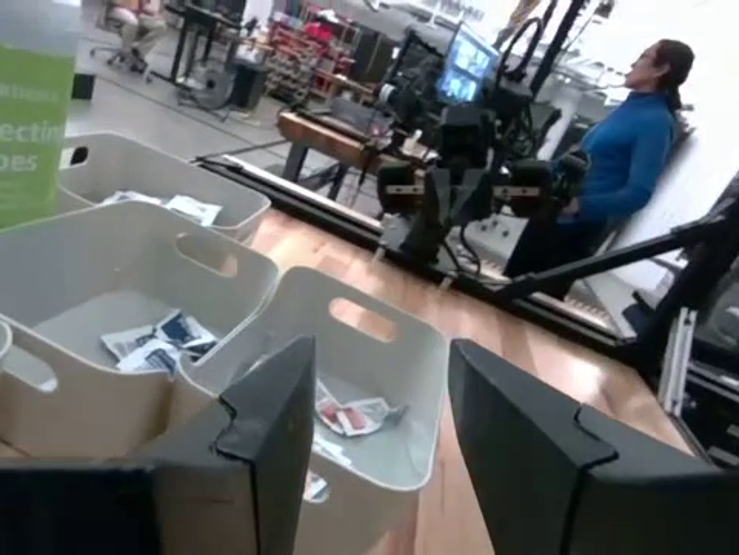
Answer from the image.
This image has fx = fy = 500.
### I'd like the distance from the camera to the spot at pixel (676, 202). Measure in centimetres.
362.3 centimetres from the camera.

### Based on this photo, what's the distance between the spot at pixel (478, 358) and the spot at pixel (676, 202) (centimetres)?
Approximately 415.8 centimetres.

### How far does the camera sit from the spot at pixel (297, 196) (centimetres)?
The camera is 79.0 centimetres from the spot at pixel (297, 196).

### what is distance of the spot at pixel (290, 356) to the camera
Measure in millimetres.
It's 94 millimetres away.

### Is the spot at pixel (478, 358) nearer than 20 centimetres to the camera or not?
yes

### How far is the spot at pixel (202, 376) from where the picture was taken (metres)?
That's 0.294 metres.

